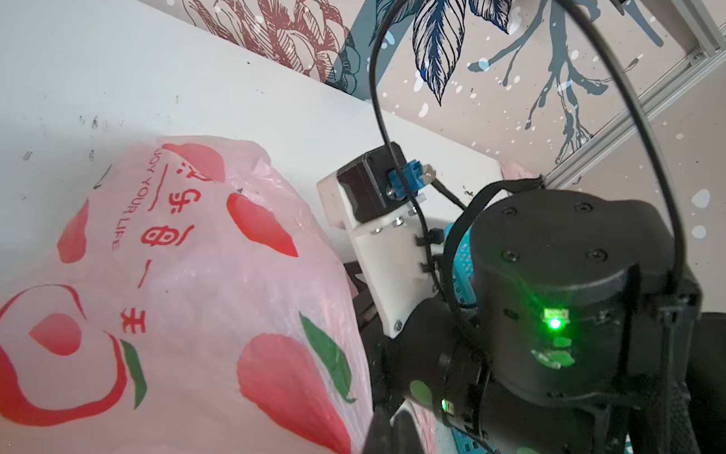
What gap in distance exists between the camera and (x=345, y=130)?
0.568 meters

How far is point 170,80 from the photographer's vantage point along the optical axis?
0.433 meters

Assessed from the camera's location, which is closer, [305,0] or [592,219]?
[592,219]

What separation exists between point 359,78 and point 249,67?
19.2cm

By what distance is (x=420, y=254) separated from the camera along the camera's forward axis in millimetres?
229

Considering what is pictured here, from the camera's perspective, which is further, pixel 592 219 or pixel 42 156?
pixel 42 156

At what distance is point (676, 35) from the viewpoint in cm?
66.6

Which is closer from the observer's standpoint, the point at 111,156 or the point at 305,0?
the point at 111,156

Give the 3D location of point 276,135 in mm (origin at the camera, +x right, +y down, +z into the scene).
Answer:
(-107, -108, 477)

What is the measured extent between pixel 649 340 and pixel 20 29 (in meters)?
0.523

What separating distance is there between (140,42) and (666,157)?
94.3 cm

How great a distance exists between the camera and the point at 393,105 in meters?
0.691

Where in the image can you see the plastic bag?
(183,351)

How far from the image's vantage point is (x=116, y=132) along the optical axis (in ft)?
1.182

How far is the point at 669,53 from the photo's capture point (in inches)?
27.76

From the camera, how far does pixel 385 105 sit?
68.7 centimetres

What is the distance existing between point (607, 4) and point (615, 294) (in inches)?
28.22

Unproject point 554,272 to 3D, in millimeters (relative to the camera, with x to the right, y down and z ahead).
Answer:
(63, 14, 118)
